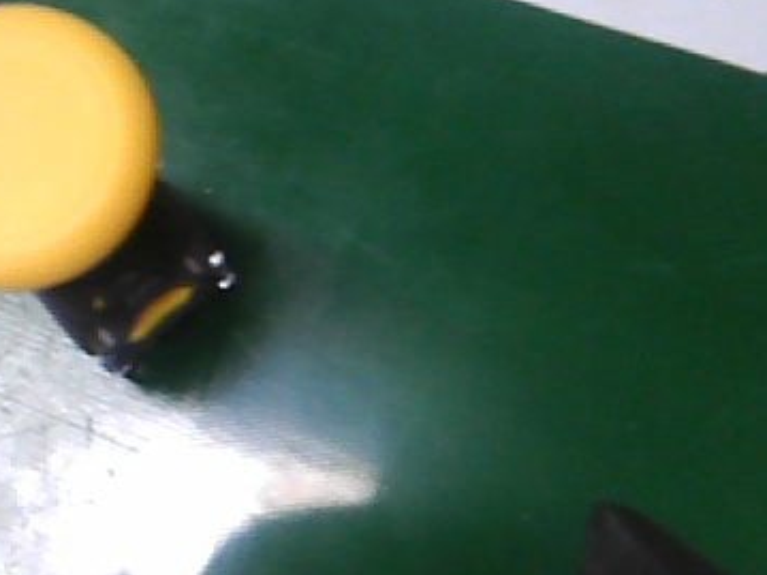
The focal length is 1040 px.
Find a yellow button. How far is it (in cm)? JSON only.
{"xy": [13, 127], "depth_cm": 12.6}
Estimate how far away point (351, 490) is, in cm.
18.8
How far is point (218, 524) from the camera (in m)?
0.189
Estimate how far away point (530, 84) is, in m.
0.199
